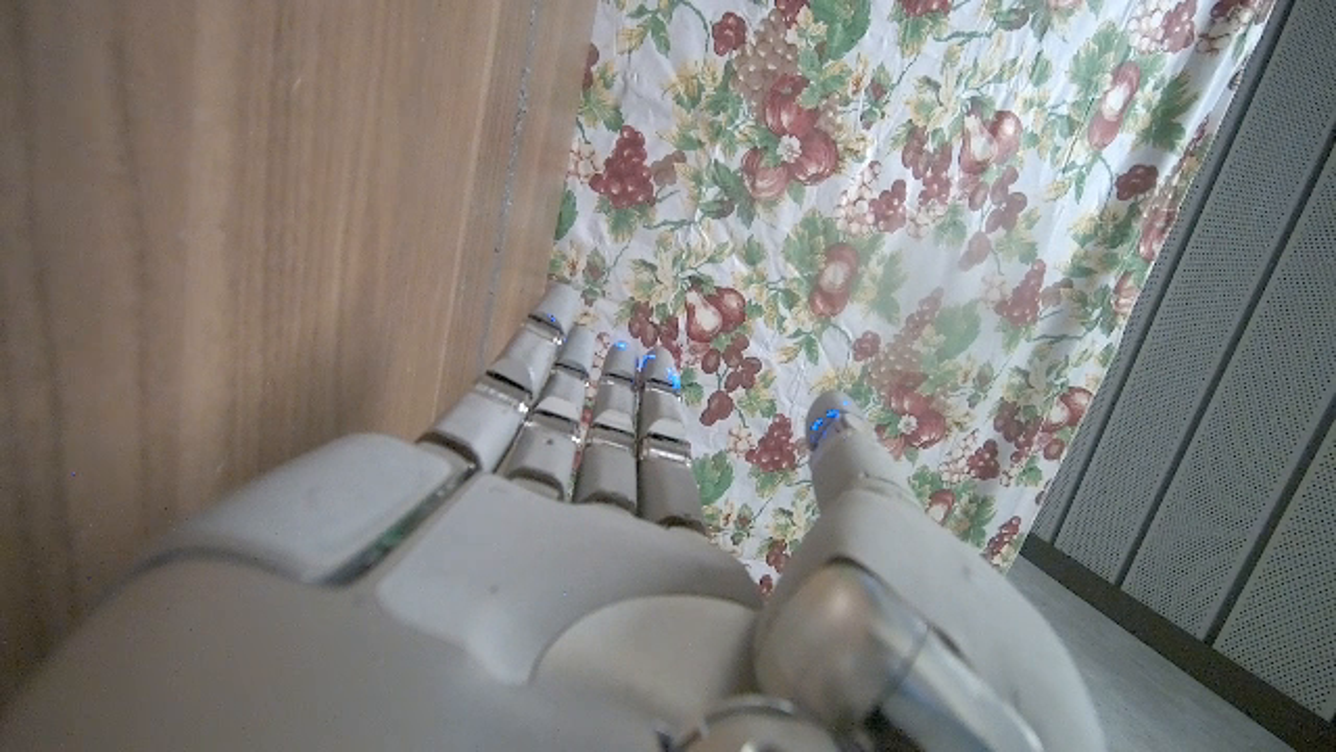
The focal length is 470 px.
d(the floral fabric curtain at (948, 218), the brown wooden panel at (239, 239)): 0.741 metres.
